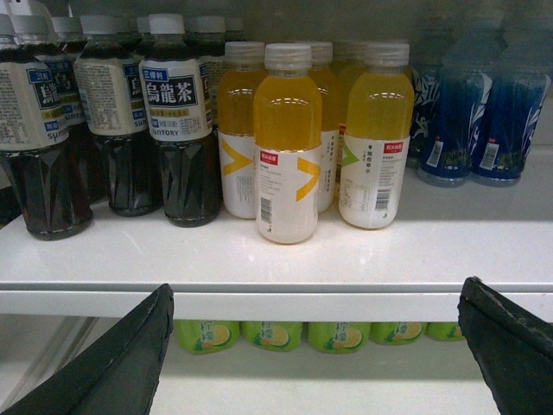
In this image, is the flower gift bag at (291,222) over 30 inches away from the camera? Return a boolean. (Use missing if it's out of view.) missing
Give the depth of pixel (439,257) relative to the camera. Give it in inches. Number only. 13.6
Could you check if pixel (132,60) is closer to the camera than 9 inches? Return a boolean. False
